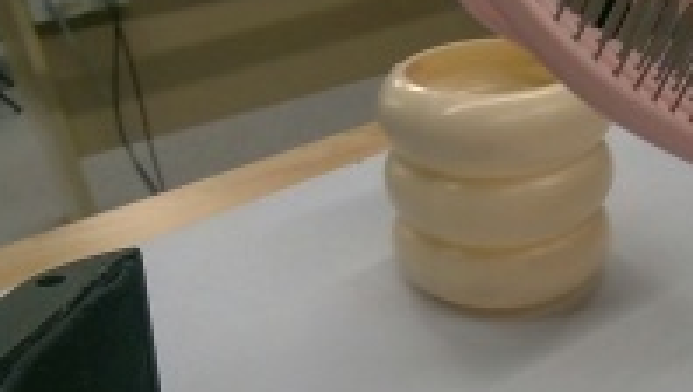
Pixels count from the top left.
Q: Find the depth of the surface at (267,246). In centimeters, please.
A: 42.1
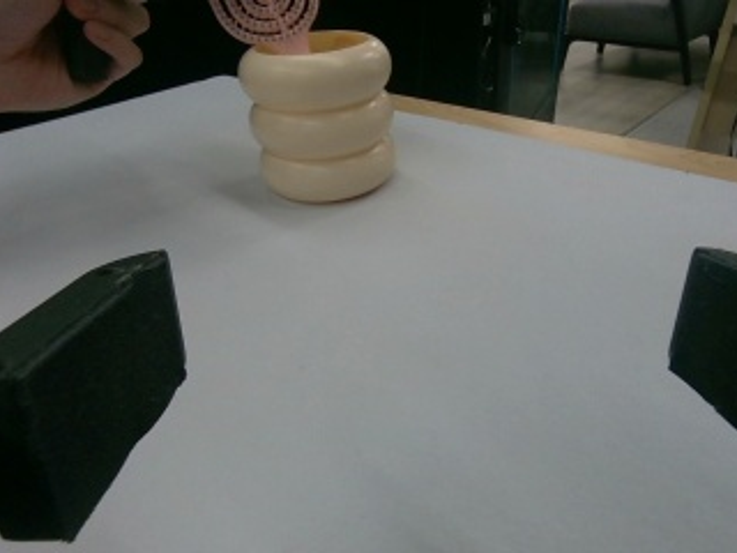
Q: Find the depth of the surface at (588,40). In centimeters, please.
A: 306.3
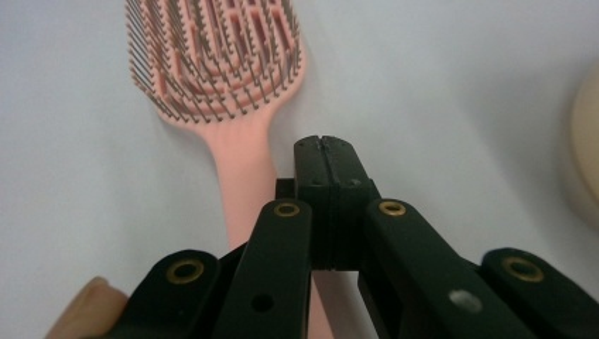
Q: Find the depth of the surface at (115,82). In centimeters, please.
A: 14.9
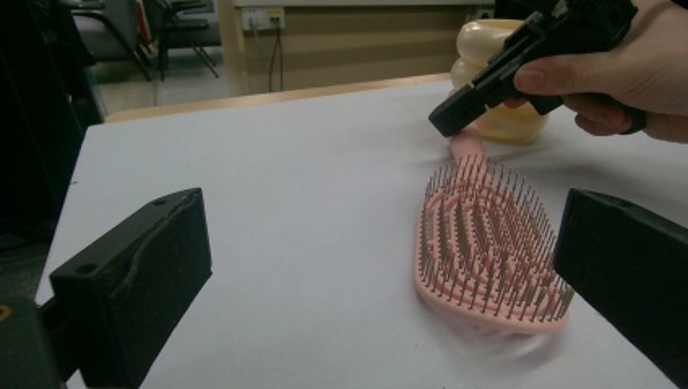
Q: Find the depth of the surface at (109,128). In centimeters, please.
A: 35.4
